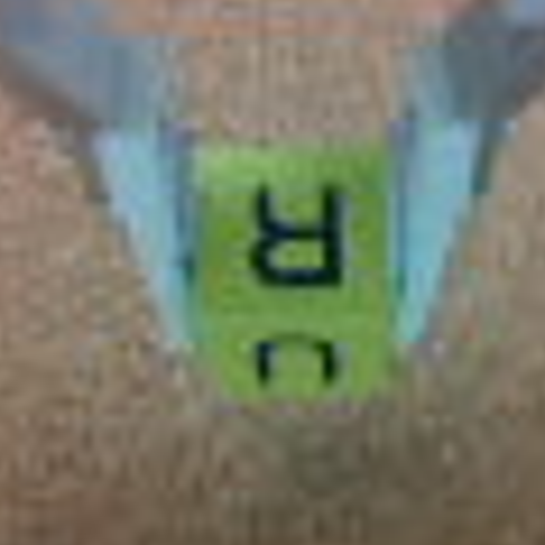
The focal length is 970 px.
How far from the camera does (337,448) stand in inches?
10.26

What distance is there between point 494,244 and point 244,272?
5.28 inches

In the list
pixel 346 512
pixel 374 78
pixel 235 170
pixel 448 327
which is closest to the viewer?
pixel 235 170

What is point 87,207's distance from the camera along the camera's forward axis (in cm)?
29.0

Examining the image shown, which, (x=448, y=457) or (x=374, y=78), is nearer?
(x=448, y=457)

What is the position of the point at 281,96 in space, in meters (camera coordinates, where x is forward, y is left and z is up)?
(0.309, -0.003, 0.056)

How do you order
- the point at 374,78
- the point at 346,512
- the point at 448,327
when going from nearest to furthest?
the point at 346,512 → the point at 448,327 → the point at 374,78

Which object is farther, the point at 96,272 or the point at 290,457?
the point at 96,272

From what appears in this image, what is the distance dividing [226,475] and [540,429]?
87 mm

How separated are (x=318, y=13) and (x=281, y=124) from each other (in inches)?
1.81

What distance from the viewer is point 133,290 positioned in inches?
10.97

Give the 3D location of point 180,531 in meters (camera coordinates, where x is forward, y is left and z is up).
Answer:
(0.251, 0.024, -0.067)

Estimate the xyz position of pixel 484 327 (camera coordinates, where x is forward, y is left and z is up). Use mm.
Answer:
(276, -61, -16)

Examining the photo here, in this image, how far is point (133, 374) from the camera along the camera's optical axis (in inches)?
10.56

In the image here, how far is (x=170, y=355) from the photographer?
0.271 m

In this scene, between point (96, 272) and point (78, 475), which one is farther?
point (96, 272)

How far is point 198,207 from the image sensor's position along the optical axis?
0.581 feet

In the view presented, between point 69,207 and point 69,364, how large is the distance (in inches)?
1.93

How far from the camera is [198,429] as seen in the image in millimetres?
262

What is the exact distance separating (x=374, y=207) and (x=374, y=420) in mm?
103

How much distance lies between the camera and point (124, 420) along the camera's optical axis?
263 millimetres

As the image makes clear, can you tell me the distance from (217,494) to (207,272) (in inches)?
3.91

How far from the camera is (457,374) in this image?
27.0 centimetres
